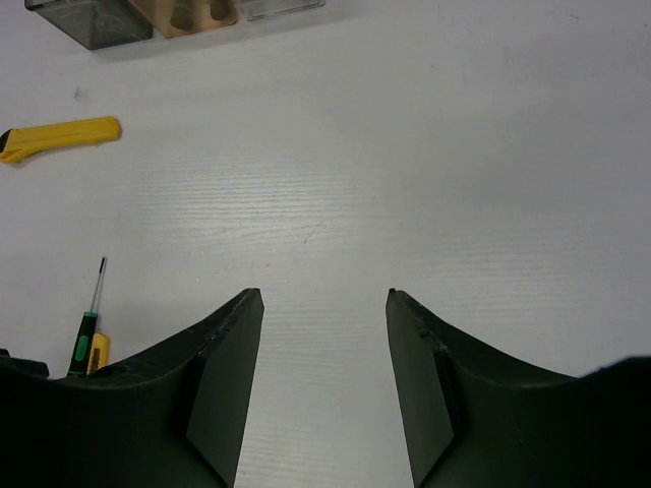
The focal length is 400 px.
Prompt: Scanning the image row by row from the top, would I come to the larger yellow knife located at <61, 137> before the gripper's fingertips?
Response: yes

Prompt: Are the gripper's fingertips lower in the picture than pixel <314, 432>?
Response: no

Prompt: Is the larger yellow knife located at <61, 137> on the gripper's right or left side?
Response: left

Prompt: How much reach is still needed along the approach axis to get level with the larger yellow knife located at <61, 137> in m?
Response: 0.233

